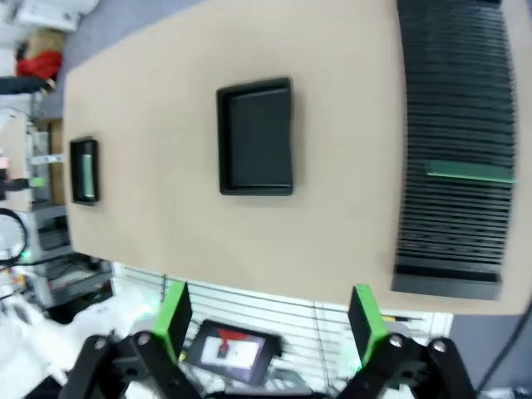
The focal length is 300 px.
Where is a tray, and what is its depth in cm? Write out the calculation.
Position in the image: (253, 110)
Opposite edges: (254, 82), (256, 194)
Size in pixels = sqrt((256 - 254)**2 + (194 - 82)**2) = 112 px
Physical size ~ 18.9 cm
Depth = focal length * physical size / size in pixels = 300 * 18.9 / 112 = 50.6 cm
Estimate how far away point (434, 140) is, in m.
0.366
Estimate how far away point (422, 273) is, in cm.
38.5
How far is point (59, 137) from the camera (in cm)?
168.7
